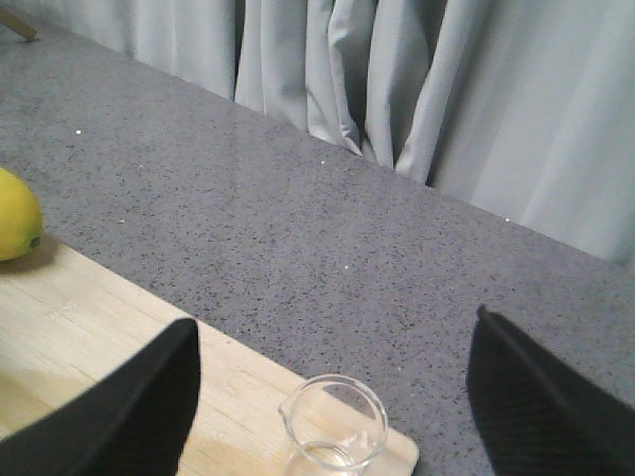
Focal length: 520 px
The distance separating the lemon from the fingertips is 32.0 centimetres.
